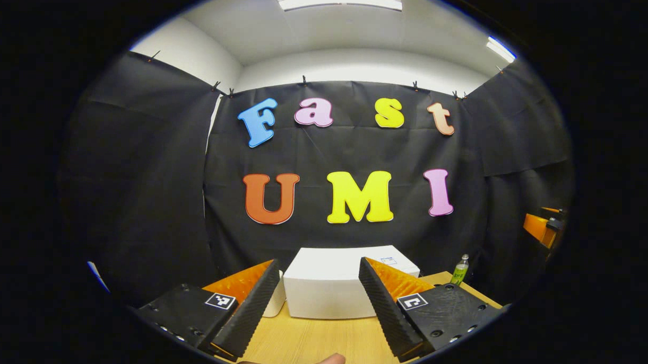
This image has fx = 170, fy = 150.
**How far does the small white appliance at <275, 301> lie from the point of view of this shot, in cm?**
~39.7cm.

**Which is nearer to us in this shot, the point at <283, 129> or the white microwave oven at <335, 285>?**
The white microwave oven at <335, 285>.

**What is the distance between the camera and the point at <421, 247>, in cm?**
~73.7cm.

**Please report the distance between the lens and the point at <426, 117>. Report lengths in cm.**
~86.0cm.

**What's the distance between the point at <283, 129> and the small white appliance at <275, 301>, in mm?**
~919mm.

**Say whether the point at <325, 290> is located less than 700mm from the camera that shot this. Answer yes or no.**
Yes.

